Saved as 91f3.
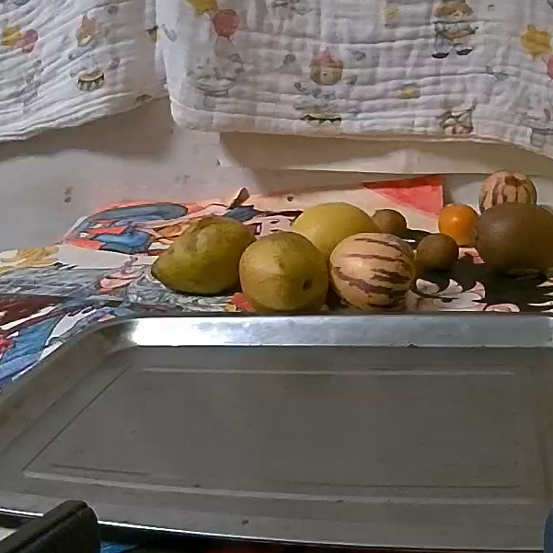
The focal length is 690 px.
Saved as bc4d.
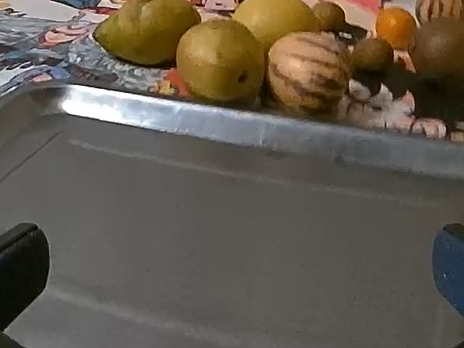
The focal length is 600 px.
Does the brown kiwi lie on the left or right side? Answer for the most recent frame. right
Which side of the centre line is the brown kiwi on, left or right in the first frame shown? right
